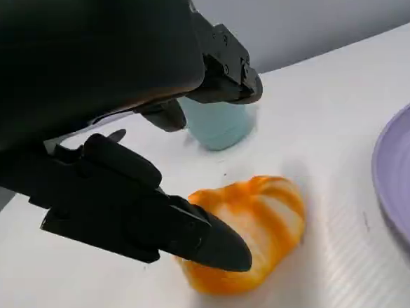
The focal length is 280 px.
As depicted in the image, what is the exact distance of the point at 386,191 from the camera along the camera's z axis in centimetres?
17.5

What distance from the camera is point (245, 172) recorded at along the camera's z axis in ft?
0.921

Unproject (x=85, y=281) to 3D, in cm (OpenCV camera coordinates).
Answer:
(-11.8, 12.6, 27.2)

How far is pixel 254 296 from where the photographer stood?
0.606 ft

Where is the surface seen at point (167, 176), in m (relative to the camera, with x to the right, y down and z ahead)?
(-0.046, 0.029, 0.340)

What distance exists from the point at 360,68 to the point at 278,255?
26.2 cm

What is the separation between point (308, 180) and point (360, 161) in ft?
0.146

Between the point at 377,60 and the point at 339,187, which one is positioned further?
the point at 377,60

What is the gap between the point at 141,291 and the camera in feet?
0.761

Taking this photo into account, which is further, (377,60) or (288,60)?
(288,60)

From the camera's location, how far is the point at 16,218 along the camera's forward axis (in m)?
0.458

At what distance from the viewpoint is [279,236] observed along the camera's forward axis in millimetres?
177

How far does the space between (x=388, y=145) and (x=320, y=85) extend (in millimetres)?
161

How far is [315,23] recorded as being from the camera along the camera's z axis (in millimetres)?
391

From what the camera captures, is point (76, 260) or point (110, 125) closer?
point (76, 260)

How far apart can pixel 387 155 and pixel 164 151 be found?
0.274 metres

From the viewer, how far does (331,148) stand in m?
0.251

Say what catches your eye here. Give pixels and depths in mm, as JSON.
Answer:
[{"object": "mug", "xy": [218, 122], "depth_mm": 299}, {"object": "bread", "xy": [250, 227], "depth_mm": 176}]
